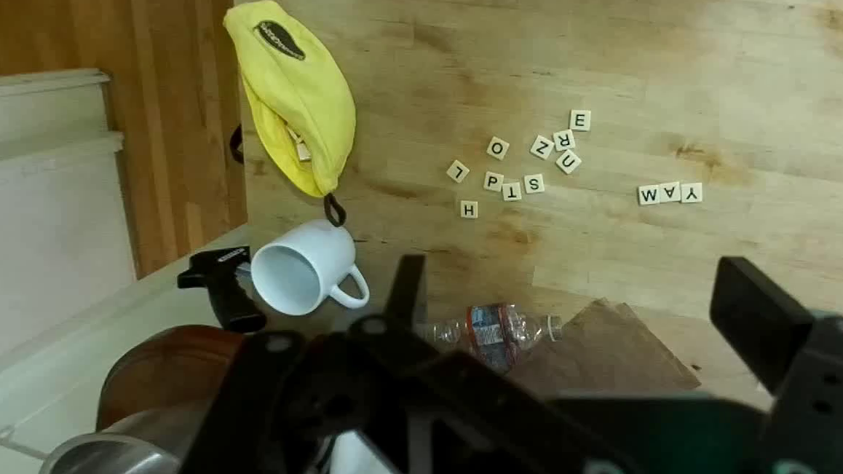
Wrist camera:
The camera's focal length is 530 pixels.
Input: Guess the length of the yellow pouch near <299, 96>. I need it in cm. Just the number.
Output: 20.5
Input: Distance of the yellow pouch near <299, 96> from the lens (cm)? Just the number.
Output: 54.1
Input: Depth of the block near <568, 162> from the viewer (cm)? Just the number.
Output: 53.0
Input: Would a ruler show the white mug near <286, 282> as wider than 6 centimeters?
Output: yep
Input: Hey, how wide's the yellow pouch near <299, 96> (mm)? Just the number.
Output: 102
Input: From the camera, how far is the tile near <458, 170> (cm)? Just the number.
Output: 56.4
